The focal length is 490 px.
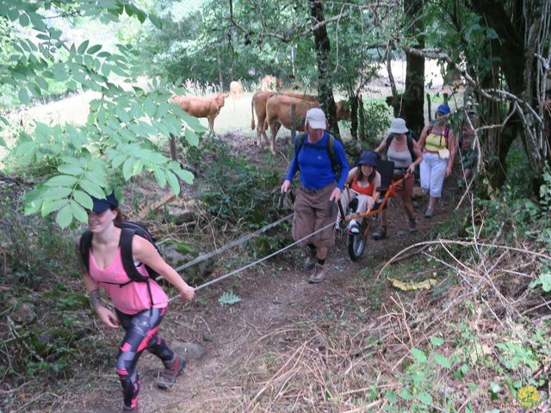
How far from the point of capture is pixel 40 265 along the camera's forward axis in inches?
221

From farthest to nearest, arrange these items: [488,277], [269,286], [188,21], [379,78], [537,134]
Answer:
[188,21]
[379,78]
[269,286]
[537,134]
[488,277]

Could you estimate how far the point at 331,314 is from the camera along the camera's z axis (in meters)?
5.12

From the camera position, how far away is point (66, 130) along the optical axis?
2.76 m

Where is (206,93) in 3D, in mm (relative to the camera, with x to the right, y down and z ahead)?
(-2527, -4127, 17828)

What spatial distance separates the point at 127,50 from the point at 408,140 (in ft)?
16.6

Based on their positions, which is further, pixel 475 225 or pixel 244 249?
pixel 244 249

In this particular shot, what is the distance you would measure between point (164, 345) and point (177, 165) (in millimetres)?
1969

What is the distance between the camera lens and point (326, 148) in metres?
5.73

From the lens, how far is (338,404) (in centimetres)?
342

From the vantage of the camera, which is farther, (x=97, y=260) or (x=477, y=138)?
(x=477, y=138)

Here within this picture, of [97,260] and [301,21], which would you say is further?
[301,21]

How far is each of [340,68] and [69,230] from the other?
631cm

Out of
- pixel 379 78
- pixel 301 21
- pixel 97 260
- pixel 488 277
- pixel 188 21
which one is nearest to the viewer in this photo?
pixel 97 260

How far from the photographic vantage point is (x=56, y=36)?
11.5ft

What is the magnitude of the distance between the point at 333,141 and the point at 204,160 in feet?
13.2

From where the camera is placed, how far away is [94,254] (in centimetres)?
333

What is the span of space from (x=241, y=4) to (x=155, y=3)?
7766mm

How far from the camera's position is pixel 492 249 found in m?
4.60

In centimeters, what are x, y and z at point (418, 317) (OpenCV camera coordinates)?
(124, 96, 423)

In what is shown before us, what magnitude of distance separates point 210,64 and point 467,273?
1236 centimetres

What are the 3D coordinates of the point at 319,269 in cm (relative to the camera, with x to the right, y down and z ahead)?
(59, 84, 648)

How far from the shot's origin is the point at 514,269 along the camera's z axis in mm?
4148
